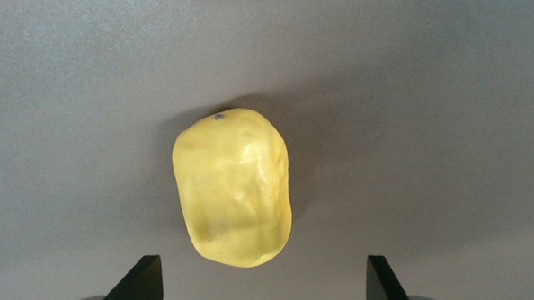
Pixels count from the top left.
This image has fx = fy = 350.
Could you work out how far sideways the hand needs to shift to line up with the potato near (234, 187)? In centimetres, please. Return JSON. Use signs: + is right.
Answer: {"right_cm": -1.4}
